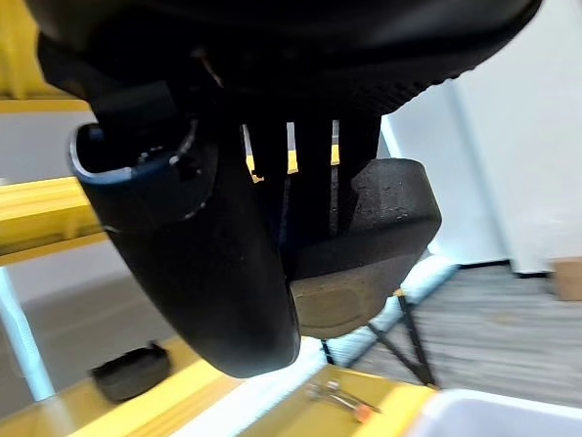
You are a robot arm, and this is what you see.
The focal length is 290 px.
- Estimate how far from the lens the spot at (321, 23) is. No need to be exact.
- 5 centimeters
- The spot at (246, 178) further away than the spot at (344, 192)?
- No
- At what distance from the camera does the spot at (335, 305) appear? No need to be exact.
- 10 centimeters
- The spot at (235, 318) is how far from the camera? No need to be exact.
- 7 centimeters
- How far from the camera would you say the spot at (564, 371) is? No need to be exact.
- 110 centimeters
